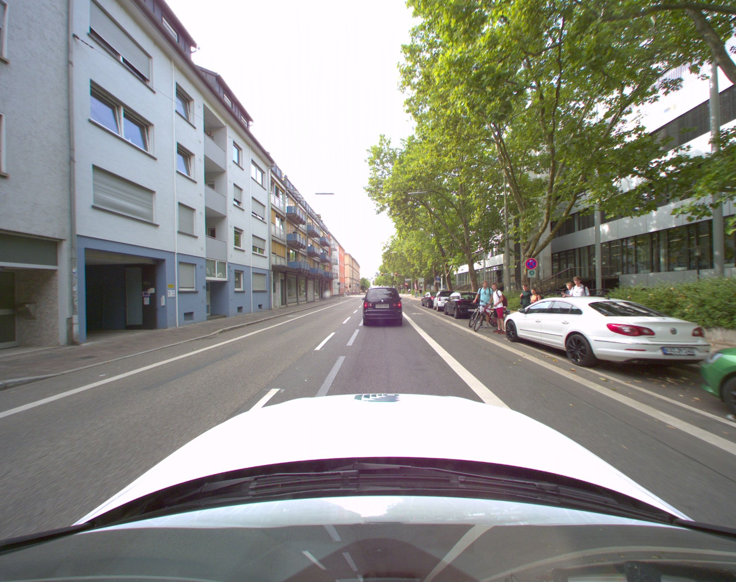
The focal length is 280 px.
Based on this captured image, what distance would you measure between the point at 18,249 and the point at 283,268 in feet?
59.5

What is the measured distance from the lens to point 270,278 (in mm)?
23123

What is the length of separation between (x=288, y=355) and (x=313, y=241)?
1366 inches

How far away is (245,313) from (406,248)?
31.1 meters

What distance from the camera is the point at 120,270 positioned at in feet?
39.6

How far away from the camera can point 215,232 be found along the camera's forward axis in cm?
1696

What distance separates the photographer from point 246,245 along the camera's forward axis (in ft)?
62.9

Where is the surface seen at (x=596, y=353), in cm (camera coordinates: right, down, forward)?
(431, 122, 531)

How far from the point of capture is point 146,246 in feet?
36.2

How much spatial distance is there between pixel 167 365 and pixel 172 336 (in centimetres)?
513

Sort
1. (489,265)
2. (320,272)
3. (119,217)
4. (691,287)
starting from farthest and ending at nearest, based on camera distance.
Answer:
(489,265) → (320,272) → (119,217) → (691,287)

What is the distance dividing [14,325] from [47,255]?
221 cm

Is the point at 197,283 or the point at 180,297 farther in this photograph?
the point at 197,283

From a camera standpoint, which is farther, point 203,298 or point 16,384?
point 203,298

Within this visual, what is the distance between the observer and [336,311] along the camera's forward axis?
22.0 m

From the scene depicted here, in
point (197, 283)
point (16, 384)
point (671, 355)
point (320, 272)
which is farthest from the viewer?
point (320, 272)

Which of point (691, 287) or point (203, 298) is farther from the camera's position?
point (203, 298)

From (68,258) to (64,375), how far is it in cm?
445

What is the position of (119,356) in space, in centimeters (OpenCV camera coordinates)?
(-690, 180, 749)

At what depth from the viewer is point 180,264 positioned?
1310cm

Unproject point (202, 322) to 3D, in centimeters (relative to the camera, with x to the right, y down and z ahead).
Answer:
(-882, 170, 1427)

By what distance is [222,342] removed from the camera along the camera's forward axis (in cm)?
913

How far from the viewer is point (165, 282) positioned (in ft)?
39.5
